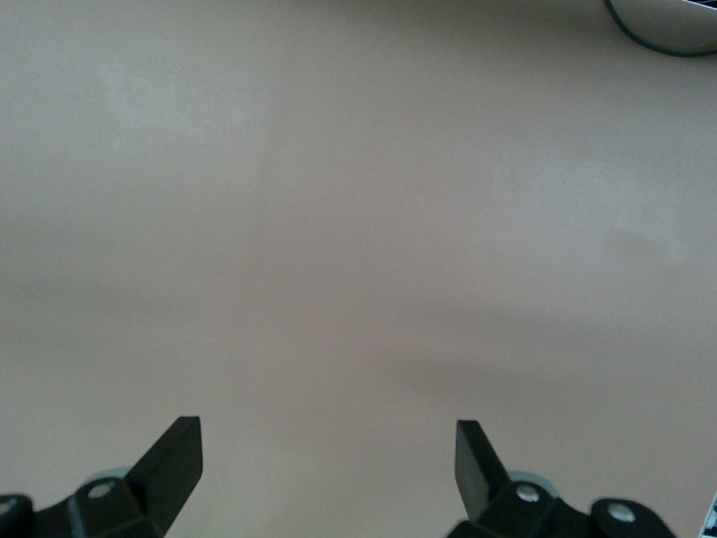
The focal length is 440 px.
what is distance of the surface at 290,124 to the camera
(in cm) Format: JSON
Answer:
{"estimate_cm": 53.7}
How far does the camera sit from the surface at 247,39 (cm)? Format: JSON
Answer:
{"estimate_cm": 51.8}
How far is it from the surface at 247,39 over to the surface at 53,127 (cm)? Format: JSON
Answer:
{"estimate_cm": 26.1}
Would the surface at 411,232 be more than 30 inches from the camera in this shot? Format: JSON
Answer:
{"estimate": false}
